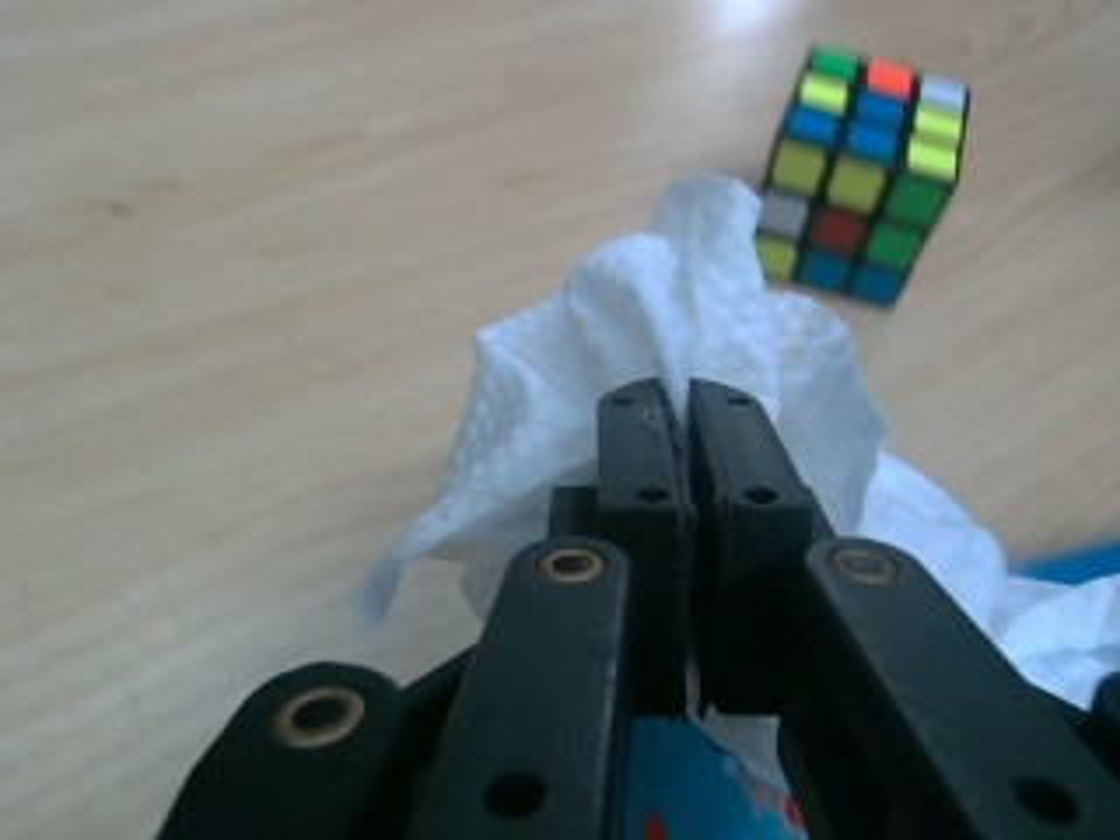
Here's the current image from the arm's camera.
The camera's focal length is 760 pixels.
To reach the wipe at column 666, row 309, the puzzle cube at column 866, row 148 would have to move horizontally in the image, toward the left.
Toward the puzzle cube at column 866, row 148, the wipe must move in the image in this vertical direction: up.
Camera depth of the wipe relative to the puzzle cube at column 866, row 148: closer.
